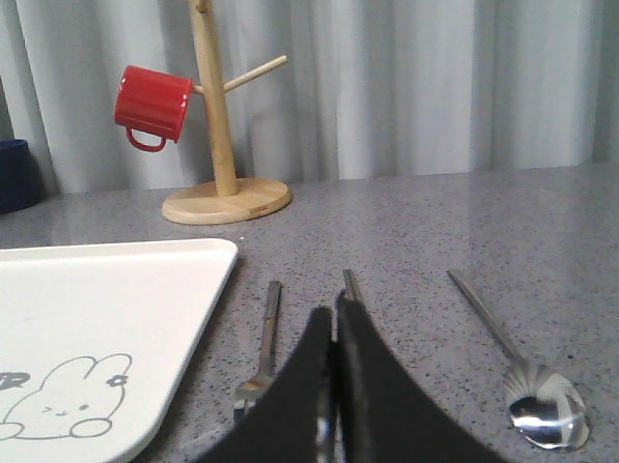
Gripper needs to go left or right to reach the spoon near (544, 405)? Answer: right
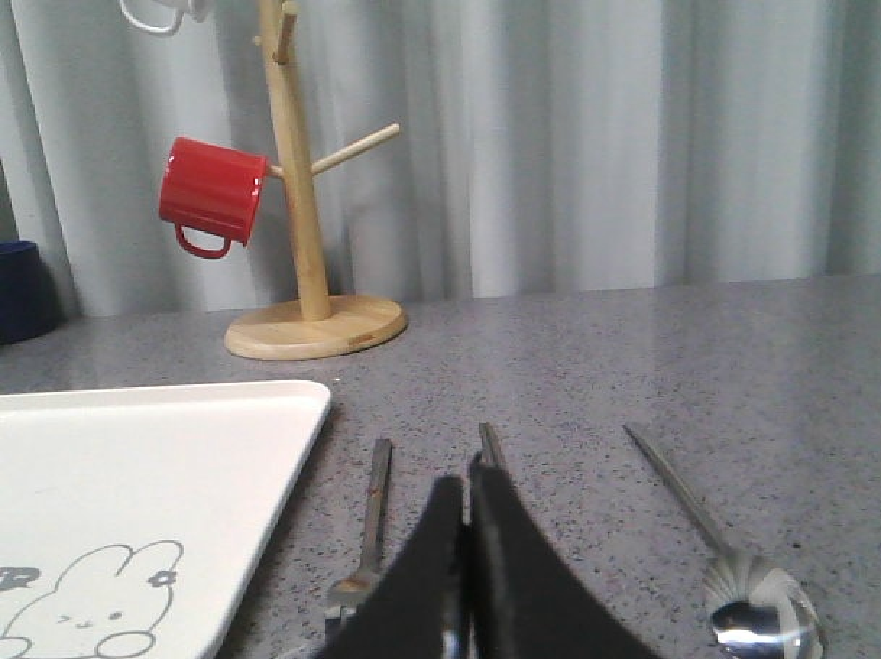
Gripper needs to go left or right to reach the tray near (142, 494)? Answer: left
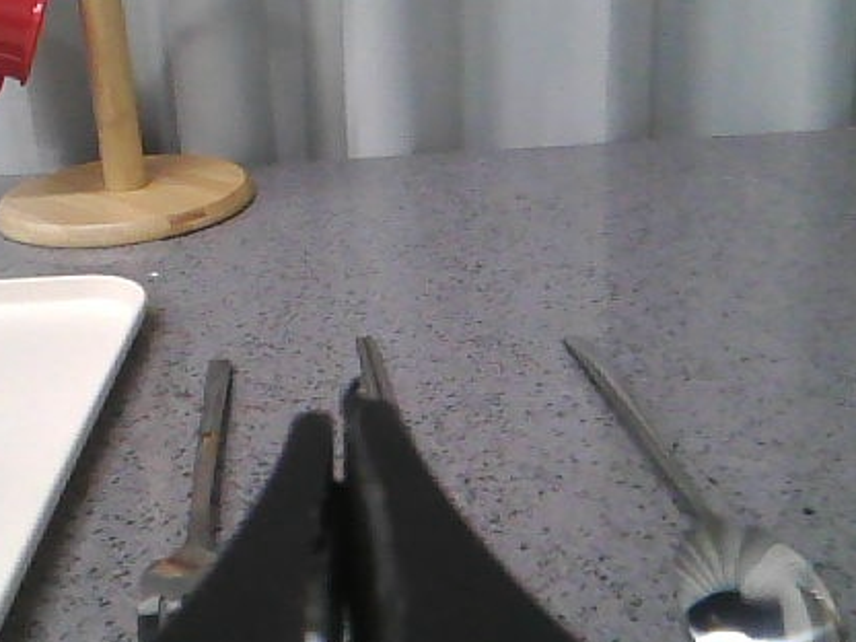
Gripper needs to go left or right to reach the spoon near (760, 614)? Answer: right
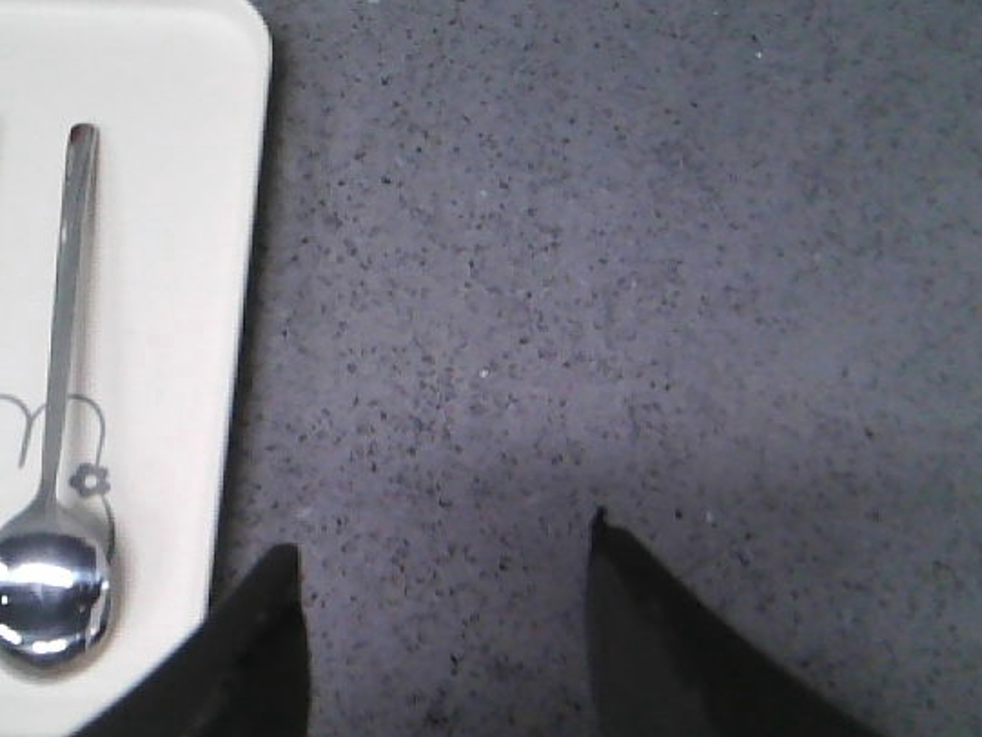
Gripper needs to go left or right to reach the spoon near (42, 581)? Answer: left
